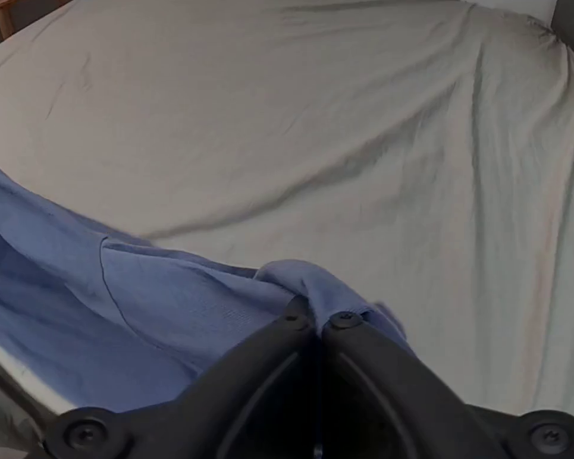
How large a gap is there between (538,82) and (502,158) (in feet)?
1.222

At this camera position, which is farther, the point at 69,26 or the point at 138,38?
the point at 69,26

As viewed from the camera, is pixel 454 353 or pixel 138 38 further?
pixel 138 38

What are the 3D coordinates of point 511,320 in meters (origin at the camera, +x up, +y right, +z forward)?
(-0.108, 0.230, 0.300)

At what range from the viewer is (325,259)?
14.08 inches

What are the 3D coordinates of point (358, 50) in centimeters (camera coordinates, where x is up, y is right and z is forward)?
(38.1, 15.2, 64.2)

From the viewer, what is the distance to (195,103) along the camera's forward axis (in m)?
0.528

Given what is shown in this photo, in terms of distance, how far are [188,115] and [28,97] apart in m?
0.426

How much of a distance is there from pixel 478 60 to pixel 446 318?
0.656 metres

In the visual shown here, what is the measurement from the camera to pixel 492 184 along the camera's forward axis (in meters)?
0.409

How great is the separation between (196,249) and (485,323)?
0.313 m

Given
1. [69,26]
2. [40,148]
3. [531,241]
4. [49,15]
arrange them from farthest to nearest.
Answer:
1. [49,15]
2. [69,26]
3. [40,148]
4. [531,241]

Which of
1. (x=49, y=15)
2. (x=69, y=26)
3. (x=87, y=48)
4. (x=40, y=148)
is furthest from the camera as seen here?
(x=49, y=15)

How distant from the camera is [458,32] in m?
0.741

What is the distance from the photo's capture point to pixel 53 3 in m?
1.117

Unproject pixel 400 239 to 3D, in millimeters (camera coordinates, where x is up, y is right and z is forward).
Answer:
(-14, 127, 368)

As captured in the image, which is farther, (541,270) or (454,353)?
(541,270)

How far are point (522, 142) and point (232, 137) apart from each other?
477mm

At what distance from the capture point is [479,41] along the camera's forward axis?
0.710 meters

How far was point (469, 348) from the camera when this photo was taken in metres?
0.290

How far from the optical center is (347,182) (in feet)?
1.377

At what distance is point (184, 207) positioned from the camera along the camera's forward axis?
0.399 meters

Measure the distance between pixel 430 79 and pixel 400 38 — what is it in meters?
0.208
